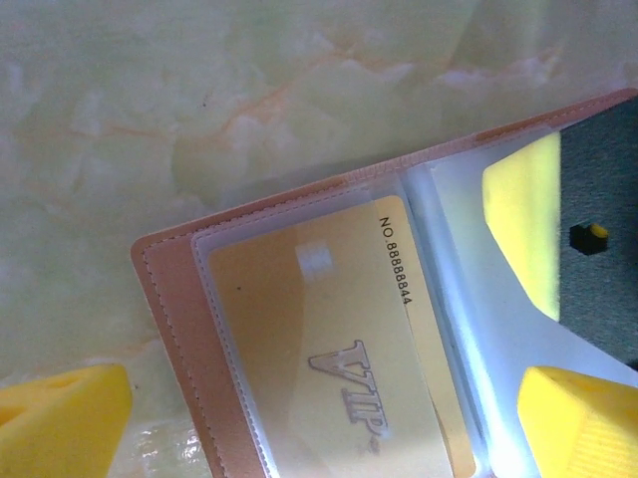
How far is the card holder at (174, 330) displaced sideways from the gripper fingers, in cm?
That's 4.1 cm to the left.
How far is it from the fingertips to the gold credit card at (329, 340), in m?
0.012 m from the fingertips.
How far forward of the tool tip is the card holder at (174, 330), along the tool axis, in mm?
11 mm in the pointing direction.
